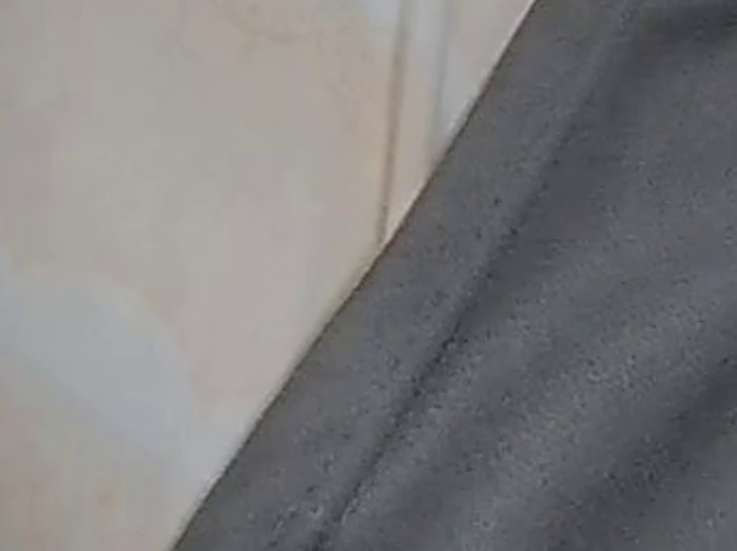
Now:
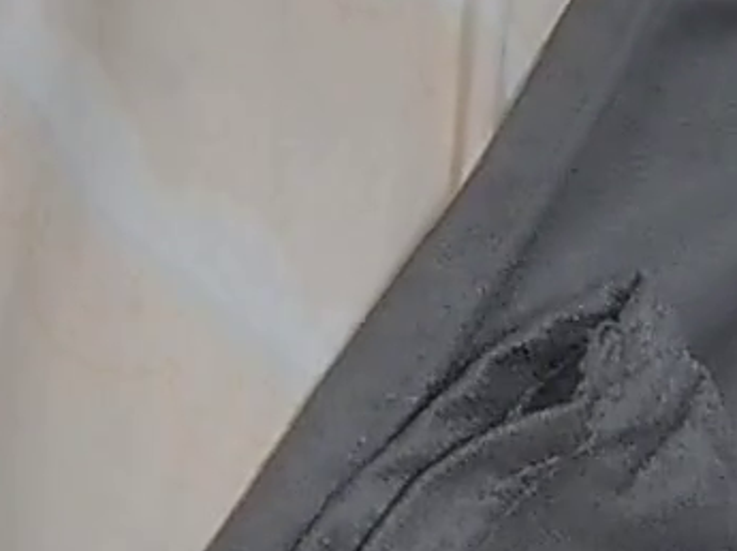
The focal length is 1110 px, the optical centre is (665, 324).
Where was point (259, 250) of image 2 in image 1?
[137, 334]
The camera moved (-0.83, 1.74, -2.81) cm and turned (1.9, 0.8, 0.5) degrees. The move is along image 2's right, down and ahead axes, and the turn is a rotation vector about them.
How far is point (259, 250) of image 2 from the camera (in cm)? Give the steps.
Match in image 1: (137, 334)
Lens distortion: too large to triangulate
Depth by eye ≈ 16.1 cm
